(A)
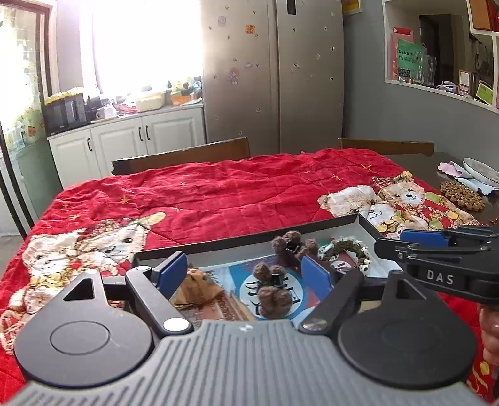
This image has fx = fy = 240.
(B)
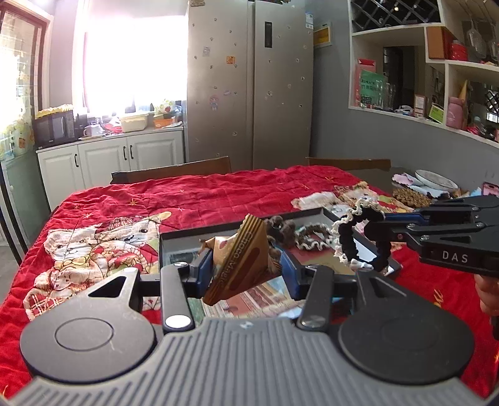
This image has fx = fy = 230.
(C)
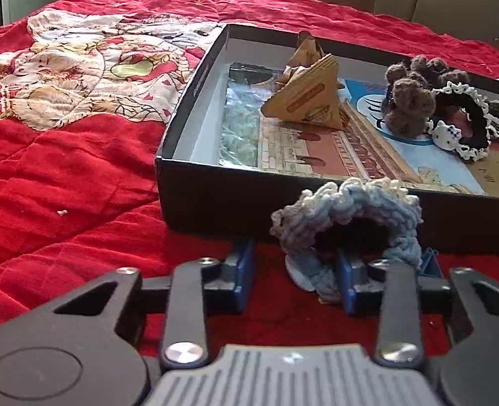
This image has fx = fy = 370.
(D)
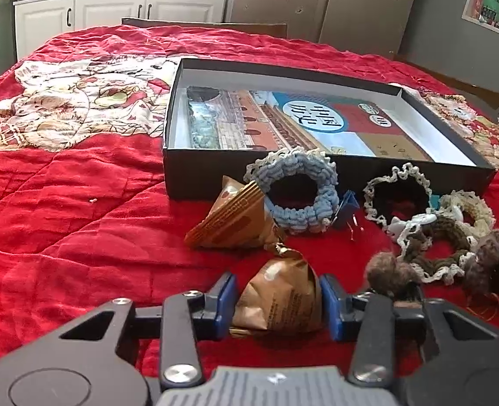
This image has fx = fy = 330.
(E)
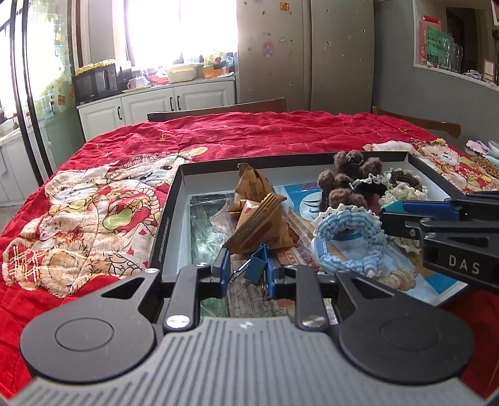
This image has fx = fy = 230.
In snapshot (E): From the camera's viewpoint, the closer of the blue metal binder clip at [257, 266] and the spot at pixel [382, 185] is the blue metal binder clip at [257, 266].
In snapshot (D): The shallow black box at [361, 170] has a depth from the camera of 23.6 centimetres.
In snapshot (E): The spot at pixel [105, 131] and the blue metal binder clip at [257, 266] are 200.6 centimetres apart.
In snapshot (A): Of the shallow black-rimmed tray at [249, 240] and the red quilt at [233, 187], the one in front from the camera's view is the shallow black-rimmed tray.
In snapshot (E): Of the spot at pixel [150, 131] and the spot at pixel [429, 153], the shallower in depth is the spot at pixel [429, 153].
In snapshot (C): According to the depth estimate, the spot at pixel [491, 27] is 121.6 centimetres from the camera.
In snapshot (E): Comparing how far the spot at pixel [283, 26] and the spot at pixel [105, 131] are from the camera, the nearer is the spot at pixel [283, 26].
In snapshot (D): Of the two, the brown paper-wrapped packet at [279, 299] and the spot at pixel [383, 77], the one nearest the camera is the brown paper-wrapped packet at [279, 299].
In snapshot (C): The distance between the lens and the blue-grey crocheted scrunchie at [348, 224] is 13.6 centimetres.
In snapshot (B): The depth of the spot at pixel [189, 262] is 34.3 centimetres.
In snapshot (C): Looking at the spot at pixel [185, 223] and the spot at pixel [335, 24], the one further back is the spot at pixel [335, 24].
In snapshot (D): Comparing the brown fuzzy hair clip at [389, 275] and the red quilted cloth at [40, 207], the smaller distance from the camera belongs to the brown fuzzy hair clip.
